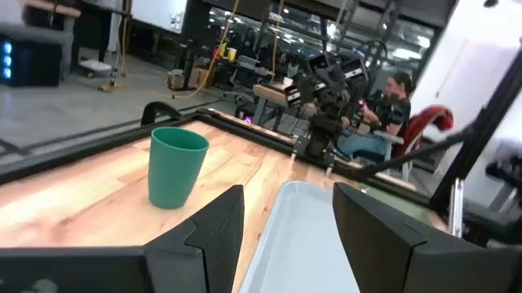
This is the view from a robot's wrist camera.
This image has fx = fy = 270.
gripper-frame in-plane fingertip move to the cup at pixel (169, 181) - Left 13.9 centimeters, then down 10.9 centimeters.
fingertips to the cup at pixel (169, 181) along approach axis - 22.4 centimeters.
